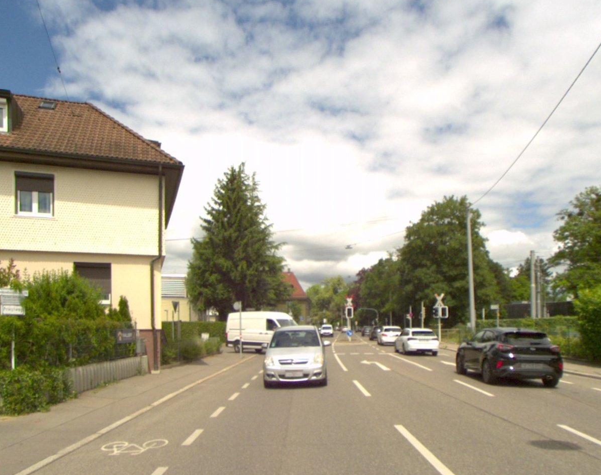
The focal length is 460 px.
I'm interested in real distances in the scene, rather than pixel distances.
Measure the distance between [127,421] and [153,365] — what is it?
752 cm

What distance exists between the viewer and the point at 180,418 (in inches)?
328

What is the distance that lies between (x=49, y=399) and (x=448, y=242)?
5393 cm

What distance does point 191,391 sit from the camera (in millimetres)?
11898

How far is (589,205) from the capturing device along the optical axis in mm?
53441

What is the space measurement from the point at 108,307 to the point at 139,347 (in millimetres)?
2289

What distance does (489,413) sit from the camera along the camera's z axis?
7920 millimetres

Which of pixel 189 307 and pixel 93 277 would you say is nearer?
pixel 93 277

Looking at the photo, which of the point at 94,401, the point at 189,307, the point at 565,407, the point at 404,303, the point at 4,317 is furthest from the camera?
the point at 189,307

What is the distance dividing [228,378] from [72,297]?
17.7ft

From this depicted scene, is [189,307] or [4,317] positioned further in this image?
[189,307]

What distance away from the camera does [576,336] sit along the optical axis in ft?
57.1

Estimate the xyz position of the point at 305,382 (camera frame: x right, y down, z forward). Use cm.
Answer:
(10, 350, 1070)

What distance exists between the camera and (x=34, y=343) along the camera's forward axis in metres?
8.63

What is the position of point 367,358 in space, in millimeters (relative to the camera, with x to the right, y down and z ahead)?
(3113, 5695, 21063)

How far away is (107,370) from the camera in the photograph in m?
11.3

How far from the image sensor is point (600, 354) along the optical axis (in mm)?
16275

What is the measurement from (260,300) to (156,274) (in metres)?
26.5

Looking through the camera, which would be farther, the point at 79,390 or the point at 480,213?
the point at 480,213

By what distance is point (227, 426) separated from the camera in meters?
7.43

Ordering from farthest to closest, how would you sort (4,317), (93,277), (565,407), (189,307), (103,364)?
1. (189,307)
2. (93,277)
3. (103,364)
4. (565,407)
5. (4,317)

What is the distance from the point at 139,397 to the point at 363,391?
5400 millimetres

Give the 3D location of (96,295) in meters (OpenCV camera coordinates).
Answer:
(-6.12, 1.75, 13.53)
